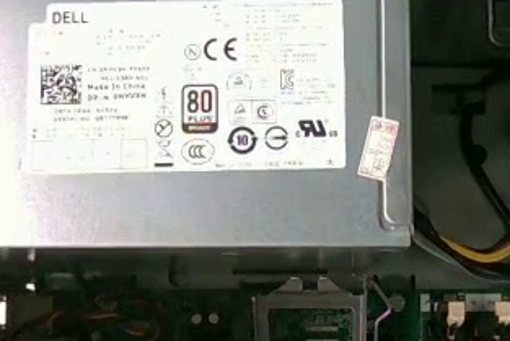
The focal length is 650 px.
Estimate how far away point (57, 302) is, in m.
0.280
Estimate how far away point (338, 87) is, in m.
0.158
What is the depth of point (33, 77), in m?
0.157
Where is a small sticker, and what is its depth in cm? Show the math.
Position in the image: (382, 136)
Endpoints: (371, 178), (385, 120)
Size in pixels = √((385 − 371)² + (178 − 120)²) = 60 px
True size ≈ 1.5 cm
Distance from the camera = focal length × true size ÷ size in pixels = 650 × 1.5 ÷ 60 = 16.2 cm
